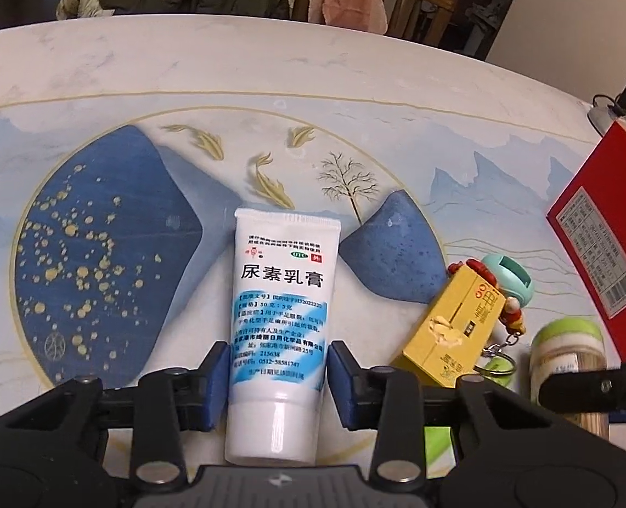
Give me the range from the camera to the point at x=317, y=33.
44.1 centimeters
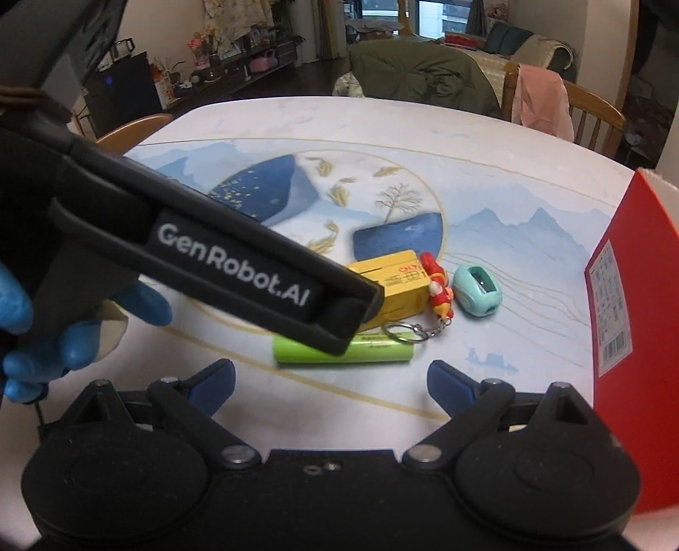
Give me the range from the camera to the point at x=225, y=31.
237.4 centimeters
